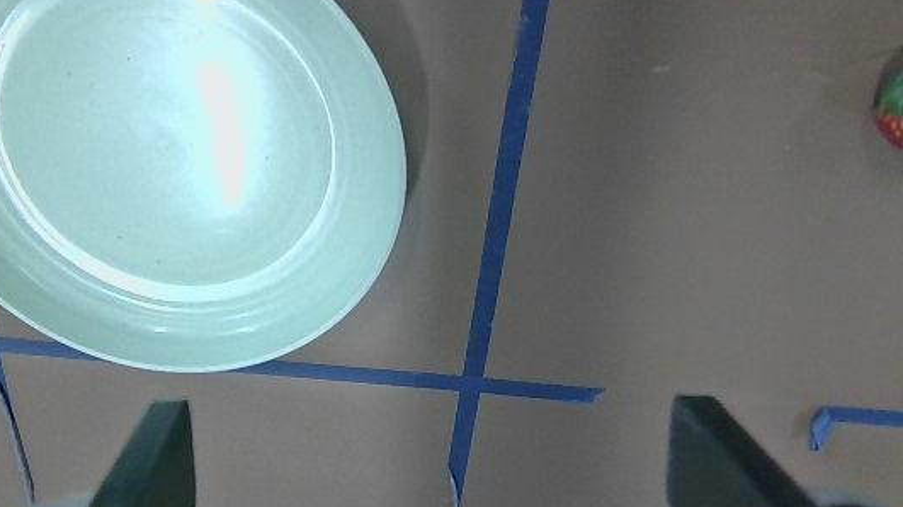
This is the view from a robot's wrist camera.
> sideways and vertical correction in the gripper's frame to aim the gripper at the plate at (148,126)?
10.4 cm to the left and 4.3 cm up
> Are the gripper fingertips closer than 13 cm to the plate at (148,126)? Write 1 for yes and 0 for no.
0
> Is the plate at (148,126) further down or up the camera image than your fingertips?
up
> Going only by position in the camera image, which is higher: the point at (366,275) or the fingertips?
the point at (366,275)
